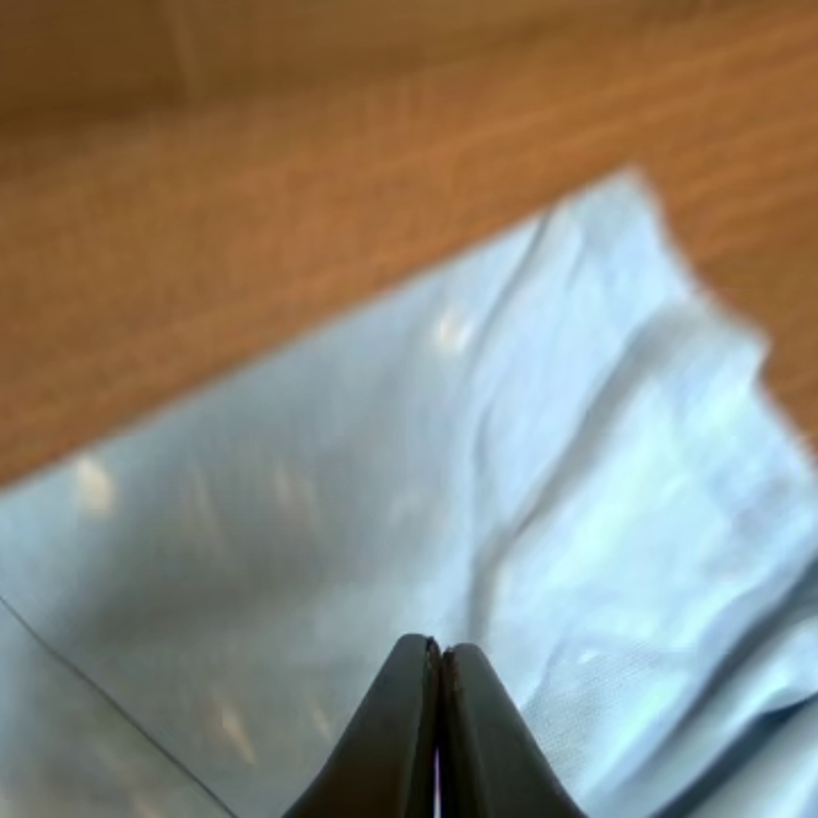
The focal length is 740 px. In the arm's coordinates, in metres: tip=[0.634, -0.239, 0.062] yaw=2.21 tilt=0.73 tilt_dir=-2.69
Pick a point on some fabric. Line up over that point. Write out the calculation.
Fabric: at (503, 473)
Going straight down, the gripper lands at: (389, 647)
Error right in the image ≈ 0.024 m
Error up in the image ≈ 0.038 m
Image right, in the arm's axes = (cos(yaw), sin(yaw)) = (cos(2.21), sin(2.21)) = (-0.597, 0.803)
Image up, in the arm's axes = (-sin(yaw), cos(yaw)) = (-0.803, -0.597)
Move = error right * image right + error up * image up = 0.024 * (-0.597, 0.803) + 0.038 * (-0.803, -0.597) = (-0.045, -0.003) m
New position = tip + move = (0.634, -0.239) + (-0.045, -0.003) = (0.589, -0.242) m
Length of the move = sqrt((-0.045)^2 + (-0.003)^2) = 0.045 m
Lined up before moving (within 0.02 m)? 0.045 >= 0.02, so no
